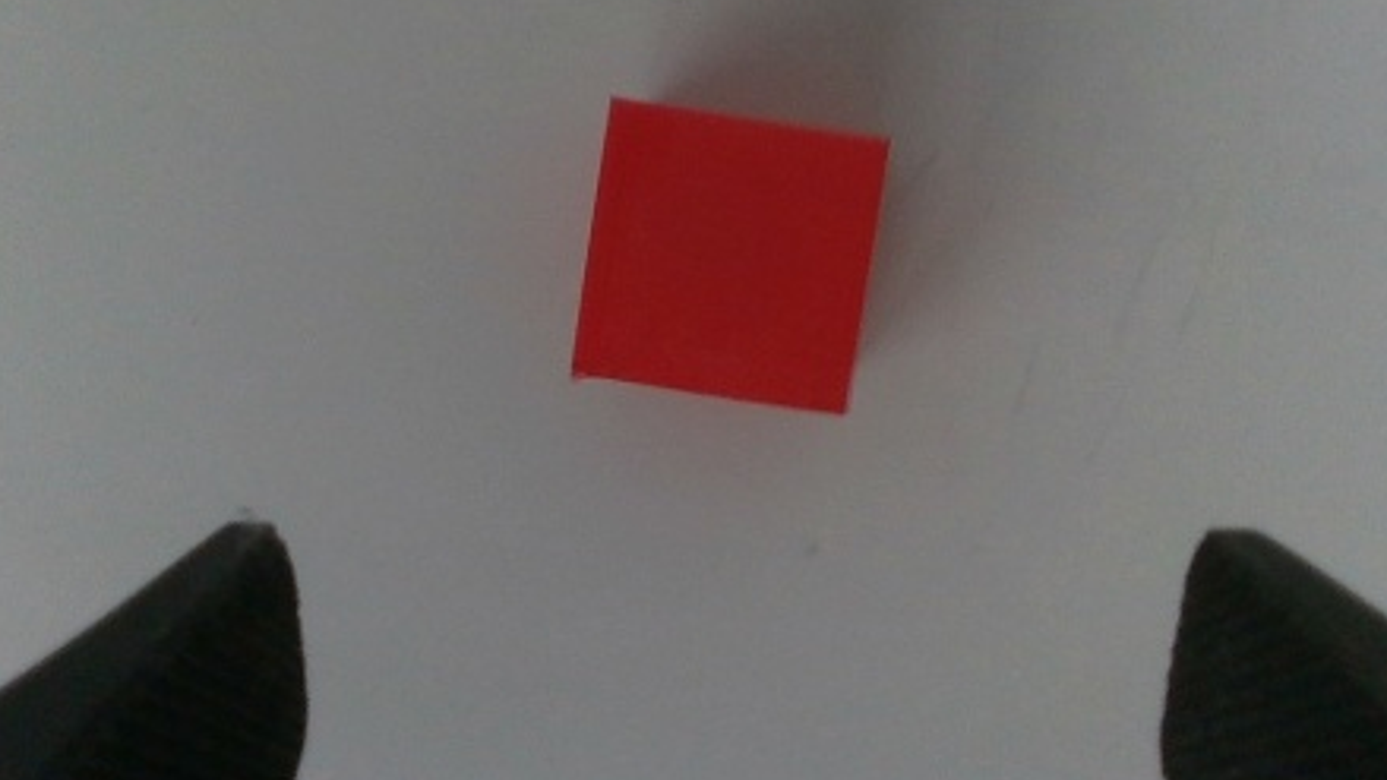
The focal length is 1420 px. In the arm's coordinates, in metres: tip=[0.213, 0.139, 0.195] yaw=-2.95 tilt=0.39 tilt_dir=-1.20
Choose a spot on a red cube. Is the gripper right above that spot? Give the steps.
Red cube: pixel (721, 257)
Going straight down, the gripper lands at: (745, 455)
Offset right in the image ≈ -0.004 m
Offset up in the image ≈ 0.039 m
Image right, in the arm's axes = (cos(yaw), sin(yaw)) = (cos(-2.95), sin(-2.95)) = (-0.982, -0.190)
Image up, in the arm's axes = (-sin(yaw), cos(yaw)) = (0.190, -0.982)
Move = offset right * image right + offset up * image up = -0.004 * (-0.982, -0.190) + 0.039 * (0.190, -0.982) = (0.011, -0.038) m
Target = tip + move = (0.213, 0.139) + (0.011, -0.038) = (0.224, 0.101) m
Length of the move = sqrt(0.011^2 + (-0.038)^2) = 0.040 m
Lined up (within 0.02 m)? 0.040 >= 0.02, so no
